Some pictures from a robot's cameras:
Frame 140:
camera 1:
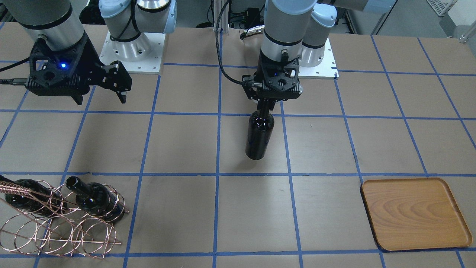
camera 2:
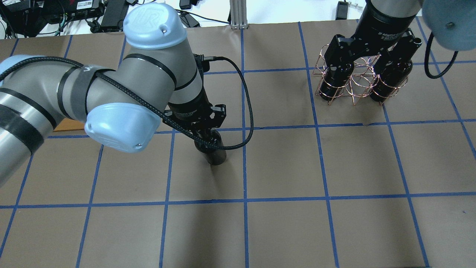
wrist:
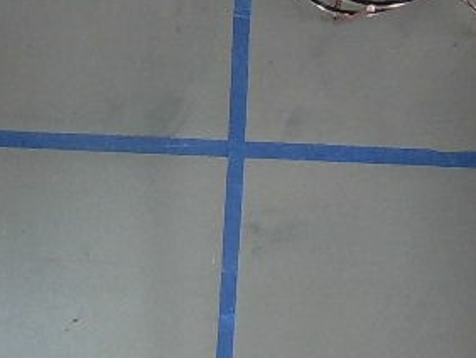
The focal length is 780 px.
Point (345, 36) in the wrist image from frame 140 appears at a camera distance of 45.6 centimeters.
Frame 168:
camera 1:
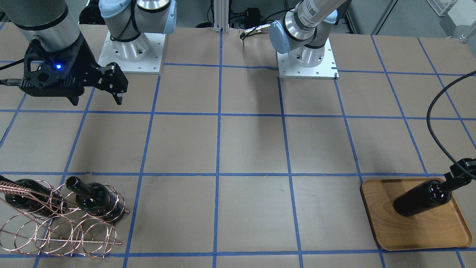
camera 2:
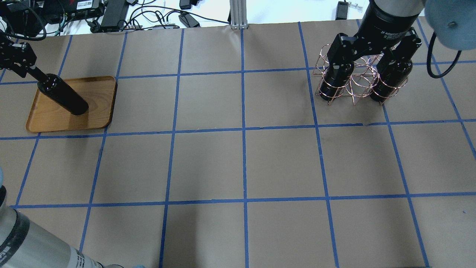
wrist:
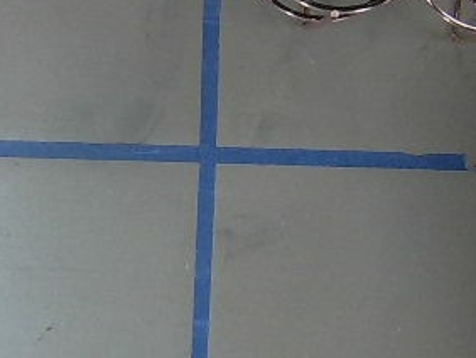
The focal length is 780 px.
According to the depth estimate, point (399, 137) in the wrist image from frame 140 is 46.4 centimeters from the camera.
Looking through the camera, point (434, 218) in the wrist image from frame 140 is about 47.2 centimeters away.
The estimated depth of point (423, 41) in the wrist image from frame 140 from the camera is 45.7 centimeters.
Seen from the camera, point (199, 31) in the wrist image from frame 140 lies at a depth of 45.4 centimeters.
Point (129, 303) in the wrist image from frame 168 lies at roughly 47.4 centimeters from the camera.
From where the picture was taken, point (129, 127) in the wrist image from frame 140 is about 46.1 centimeters away.
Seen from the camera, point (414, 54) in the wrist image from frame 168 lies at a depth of 46.0 centimeters.
